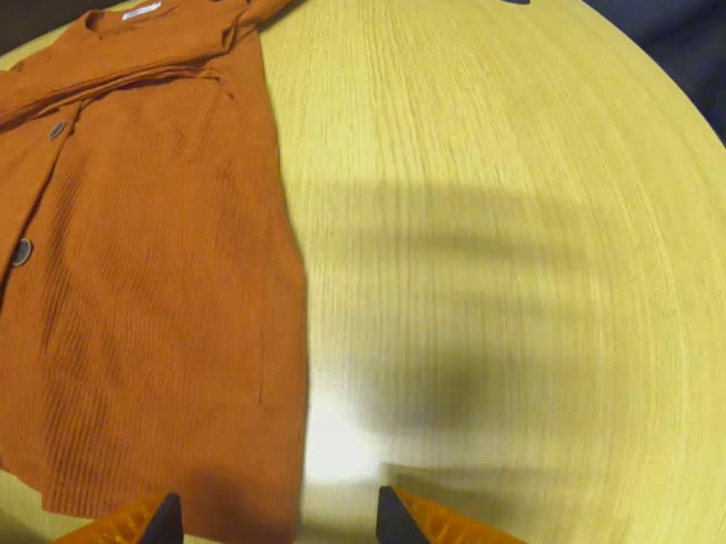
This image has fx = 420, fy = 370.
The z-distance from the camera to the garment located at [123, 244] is 0.205 metres.
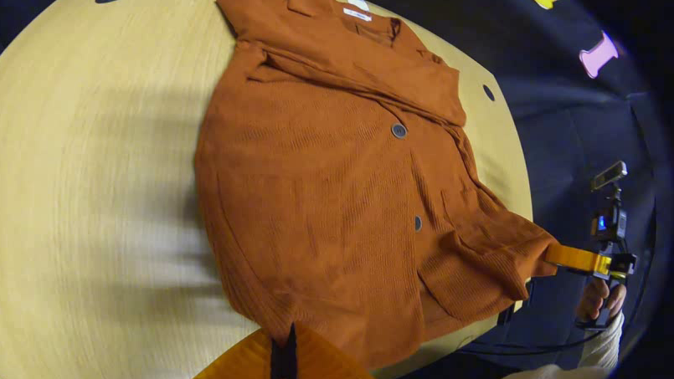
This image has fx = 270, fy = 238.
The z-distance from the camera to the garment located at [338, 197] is 0.282 metres.
